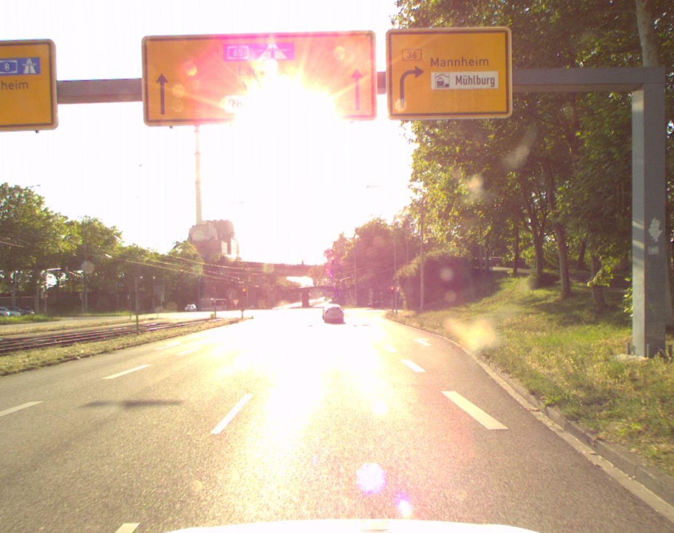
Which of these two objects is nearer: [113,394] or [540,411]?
[540,411]

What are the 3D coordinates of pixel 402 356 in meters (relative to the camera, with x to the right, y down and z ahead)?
(1.92, 2.62, 16.43)

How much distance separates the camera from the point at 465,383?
1069cm

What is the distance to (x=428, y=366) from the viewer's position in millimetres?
13780

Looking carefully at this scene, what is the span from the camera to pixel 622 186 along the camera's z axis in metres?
14.0

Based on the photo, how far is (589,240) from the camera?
15.0 metres

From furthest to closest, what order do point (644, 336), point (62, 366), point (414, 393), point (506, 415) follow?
point (62, 366)
point (644, 336)
point (414, 393)
point (506, 415)

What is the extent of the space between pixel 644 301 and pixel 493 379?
10.9 feet

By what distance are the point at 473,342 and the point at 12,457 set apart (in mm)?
15172

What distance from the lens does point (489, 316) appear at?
35.1 meters

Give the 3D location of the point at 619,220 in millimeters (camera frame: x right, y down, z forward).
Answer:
(7545, -1190, 15340)

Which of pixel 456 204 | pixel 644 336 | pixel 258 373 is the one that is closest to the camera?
pixel 644 336

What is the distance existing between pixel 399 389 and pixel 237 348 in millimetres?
11542

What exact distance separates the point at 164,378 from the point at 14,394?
2814mm

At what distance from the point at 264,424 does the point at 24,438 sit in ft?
9.35

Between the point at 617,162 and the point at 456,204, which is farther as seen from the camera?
the point at 456,204

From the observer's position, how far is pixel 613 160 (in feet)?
45.1

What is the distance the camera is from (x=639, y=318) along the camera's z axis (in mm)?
11337

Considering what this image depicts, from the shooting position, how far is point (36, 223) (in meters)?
77.8

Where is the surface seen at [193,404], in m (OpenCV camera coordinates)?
(-2.24, 2.14, 8.77)

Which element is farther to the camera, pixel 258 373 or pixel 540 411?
pixel 258 373

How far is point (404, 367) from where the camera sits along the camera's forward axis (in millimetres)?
13323

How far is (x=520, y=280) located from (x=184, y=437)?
4484cm
